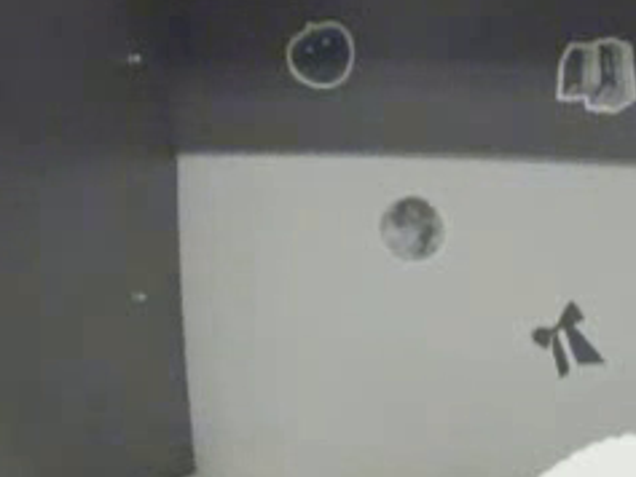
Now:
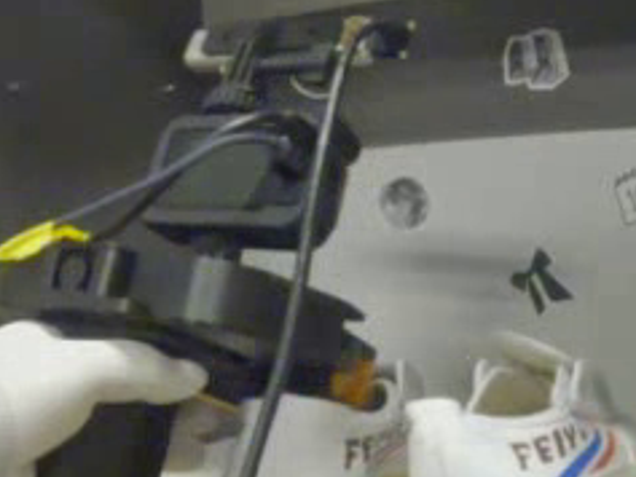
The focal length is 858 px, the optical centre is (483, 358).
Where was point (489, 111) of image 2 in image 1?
[532, 129]
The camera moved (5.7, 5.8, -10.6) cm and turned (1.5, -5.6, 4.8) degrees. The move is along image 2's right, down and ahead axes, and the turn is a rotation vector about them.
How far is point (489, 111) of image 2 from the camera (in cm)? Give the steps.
In image 1: (532, 129)
Lens distortion: too large to triangulate
Depth: about 58.6 cm
